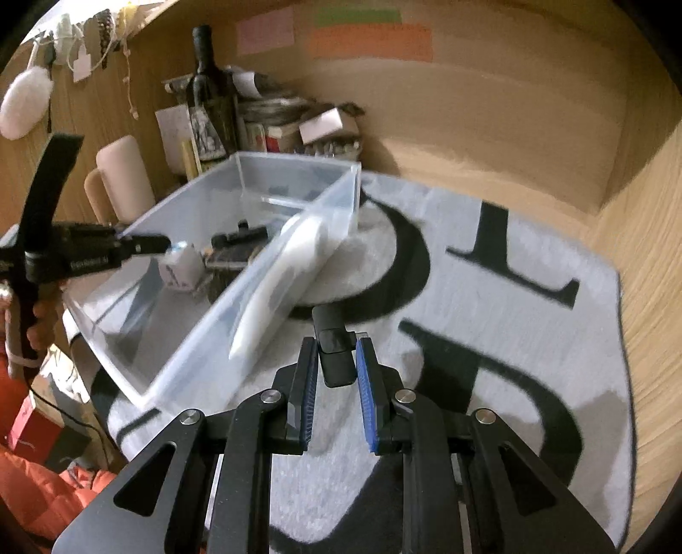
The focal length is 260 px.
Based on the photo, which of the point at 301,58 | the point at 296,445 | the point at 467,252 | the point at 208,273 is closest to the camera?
the point at 296,445

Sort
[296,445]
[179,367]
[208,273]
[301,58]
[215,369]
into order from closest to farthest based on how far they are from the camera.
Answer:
[296,445]
[179,367]
[215,369]
[208,273]
[301,58]

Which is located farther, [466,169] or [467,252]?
[466,169]

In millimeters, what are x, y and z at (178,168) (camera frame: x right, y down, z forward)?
(-323, -238, 438)

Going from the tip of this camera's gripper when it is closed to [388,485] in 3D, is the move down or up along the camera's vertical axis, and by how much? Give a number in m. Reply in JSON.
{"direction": "down", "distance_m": 0.081}

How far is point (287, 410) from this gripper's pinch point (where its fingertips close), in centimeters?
5.5

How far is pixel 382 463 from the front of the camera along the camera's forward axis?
0.13m

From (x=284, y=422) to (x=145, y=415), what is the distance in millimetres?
155

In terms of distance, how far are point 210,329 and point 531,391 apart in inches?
8.75

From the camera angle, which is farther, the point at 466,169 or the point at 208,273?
the point at 466,169

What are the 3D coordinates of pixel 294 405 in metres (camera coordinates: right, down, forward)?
(-0.013, 0.038, 0.076)

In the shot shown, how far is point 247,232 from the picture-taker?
0.26 metres

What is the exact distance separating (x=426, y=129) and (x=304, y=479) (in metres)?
0.45

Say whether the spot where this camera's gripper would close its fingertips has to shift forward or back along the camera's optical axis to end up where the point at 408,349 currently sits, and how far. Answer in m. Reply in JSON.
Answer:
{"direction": "forward", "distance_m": 0.056}

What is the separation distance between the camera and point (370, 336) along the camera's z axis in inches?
7.70

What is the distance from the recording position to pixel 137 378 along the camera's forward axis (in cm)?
16.4

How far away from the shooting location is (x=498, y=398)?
0.15 metres

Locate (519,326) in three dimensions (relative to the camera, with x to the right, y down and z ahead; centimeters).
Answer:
(16.5, 3.8, 19.0)

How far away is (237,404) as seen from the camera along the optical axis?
15.8cm

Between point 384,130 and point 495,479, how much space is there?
45.5 centimetres

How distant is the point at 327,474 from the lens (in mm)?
125

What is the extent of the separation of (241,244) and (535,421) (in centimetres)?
31.4

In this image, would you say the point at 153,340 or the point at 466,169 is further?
the point at 466,169

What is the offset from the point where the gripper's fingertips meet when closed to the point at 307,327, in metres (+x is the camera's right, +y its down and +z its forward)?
(-0.022, -0.003, 0.073)

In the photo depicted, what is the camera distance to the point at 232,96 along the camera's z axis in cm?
29.9

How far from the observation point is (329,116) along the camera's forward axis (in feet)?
1.11

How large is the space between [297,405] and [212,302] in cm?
17.3
